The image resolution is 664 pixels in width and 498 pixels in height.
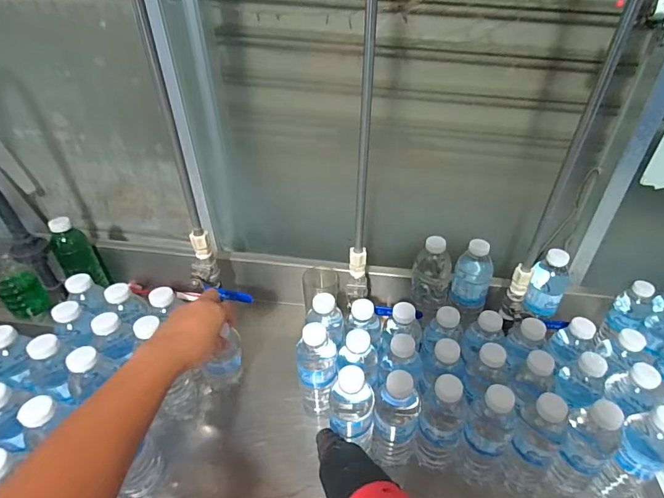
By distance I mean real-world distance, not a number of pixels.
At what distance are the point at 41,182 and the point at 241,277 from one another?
0.517m

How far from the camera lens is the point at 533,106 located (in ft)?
2.584

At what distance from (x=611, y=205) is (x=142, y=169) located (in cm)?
86.5

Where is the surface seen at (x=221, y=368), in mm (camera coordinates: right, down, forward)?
(-156, 173, 590)

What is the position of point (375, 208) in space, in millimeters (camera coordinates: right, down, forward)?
(84, -76, 747)

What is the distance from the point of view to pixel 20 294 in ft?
2.620

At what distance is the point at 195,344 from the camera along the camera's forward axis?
1.453 ft

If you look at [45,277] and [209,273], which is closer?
[209,273]

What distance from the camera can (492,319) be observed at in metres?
0.527

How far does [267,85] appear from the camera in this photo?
82.0 centimetres

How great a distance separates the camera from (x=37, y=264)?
2.454 feet

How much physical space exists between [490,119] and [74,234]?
0.831 m

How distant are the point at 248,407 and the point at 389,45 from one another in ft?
2.302

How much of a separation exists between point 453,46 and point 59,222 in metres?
0.792

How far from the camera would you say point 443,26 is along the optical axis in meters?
0.732

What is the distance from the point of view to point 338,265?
0.732 m

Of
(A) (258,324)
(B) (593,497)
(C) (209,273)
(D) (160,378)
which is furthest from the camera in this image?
(A) (258,324)

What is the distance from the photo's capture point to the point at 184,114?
0.699 m

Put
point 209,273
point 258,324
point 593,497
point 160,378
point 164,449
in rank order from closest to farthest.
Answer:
point 160,378
point 593,497
point 164,449
point 209,273
point 258,324

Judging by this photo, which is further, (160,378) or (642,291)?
(642,291)

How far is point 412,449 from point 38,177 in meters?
0.937

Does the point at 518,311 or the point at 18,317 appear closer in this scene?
the point at 518,311

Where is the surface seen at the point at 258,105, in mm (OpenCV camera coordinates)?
(-146, -294, 830)
